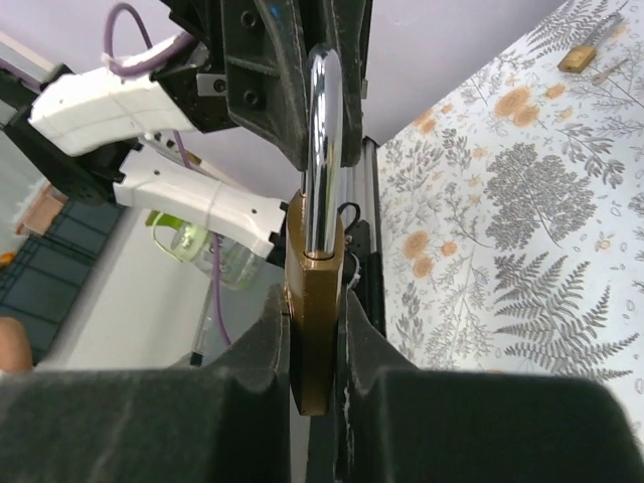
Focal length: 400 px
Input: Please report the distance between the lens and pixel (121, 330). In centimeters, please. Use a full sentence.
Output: Looking through the camera, pixel (121, 330) is about 171.7 centimeters away.
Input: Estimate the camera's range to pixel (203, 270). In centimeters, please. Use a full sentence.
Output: Pixel (203, 270) has a depth from the camera of 83.9 centimeters.
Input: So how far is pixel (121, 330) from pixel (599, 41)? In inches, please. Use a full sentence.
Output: Pixel (121, 330) and pixel (599, 41) are 72.7 inches apart.
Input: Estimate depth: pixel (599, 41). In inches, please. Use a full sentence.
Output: In this image, the depth of pixel (599, 41) is roughly 17.4 inches.
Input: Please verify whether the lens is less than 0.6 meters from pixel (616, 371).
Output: yes
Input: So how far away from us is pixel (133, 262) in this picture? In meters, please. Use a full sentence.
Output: From the lens, pixel (133, 262) is about 1.812 meters away.
